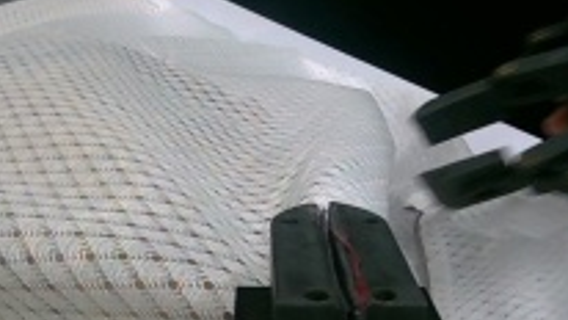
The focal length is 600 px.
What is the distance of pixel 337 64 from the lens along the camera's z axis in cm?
48.1

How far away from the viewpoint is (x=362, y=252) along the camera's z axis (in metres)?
0.10

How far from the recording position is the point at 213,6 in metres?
0.53

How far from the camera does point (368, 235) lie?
10.6 centimetres

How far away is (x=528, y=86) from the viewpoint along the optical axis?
27.5 centimetres

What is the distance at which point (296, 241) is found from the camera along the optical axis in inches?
4.03
